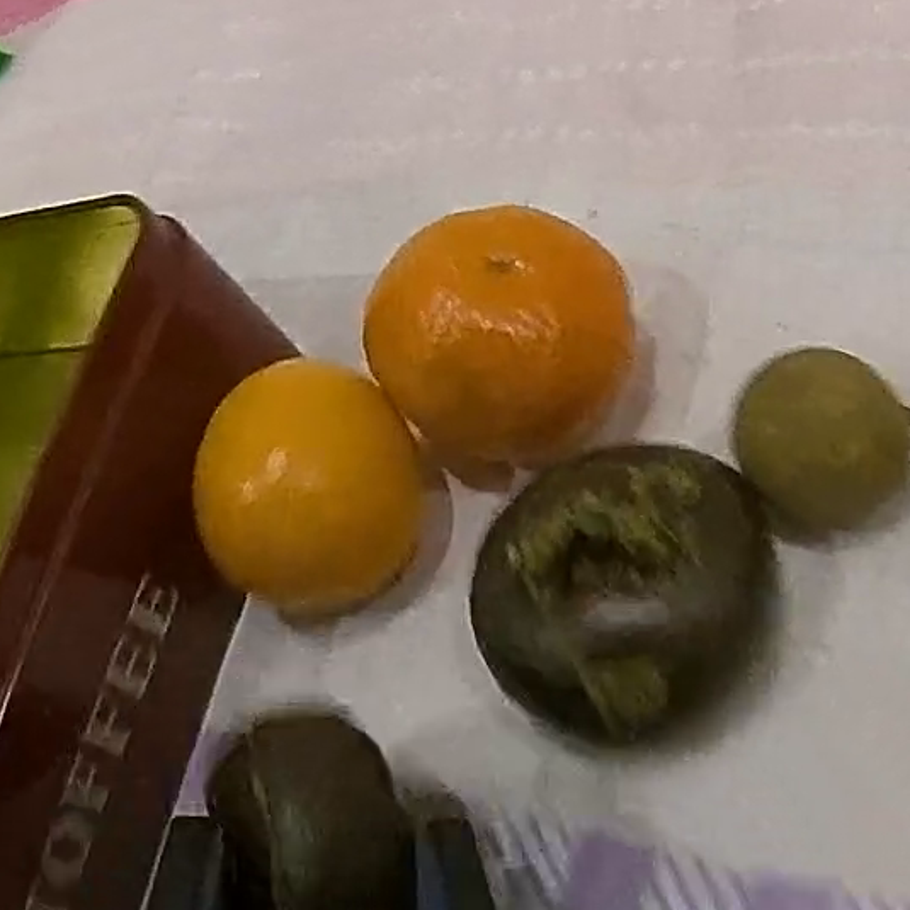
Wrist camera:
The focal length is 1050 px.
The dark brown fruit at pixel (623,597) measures 3.8 centimeters across.
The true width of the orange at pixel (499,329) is 3.8 centimeters.
